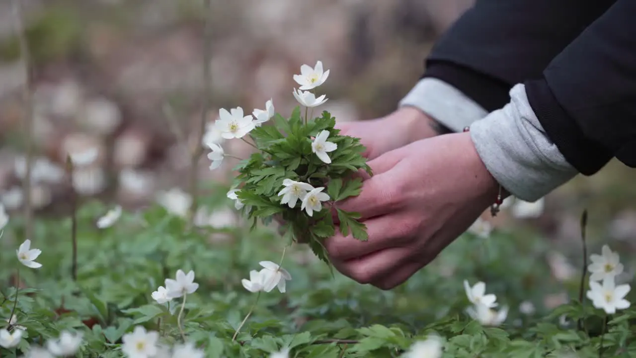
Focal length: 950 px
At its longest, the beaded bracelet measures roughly 6.7 cm.
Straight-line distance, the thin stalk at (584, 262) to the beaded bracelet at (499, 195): 12.4 cm.
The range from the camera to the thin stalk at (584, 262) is 75.3 cm.
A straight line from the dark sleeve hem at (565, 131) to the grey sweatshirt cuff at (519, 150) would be 3.3 cm long.
